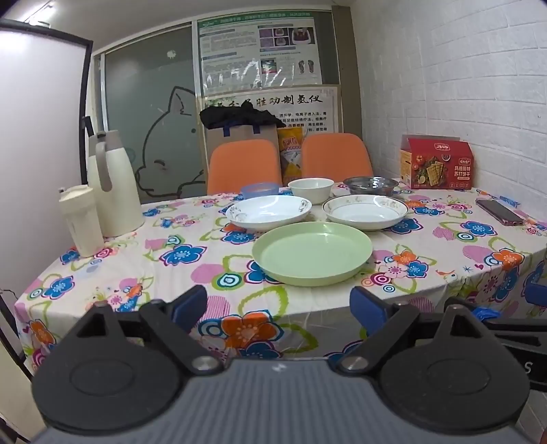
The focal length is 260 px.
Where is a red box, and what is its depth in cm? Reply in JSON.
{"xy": [434, 162], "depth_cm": 65.2}
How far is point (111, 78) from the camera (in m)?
1.363
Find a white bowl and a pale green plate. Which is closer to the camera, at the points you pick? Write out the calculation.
White bowl: at (263, 213), depth ≈ 57.8 cm
Pale green plate: at (304, 253), depth ≈ 39.8 cm
Comparison: 39.8 < 57.8
Closer: pale green plate
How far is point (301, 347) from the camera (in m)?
0.284
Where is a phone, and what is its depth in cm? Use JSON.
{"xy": [487, 205], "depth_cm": 49.2}
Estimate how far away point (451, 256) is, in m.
0.335
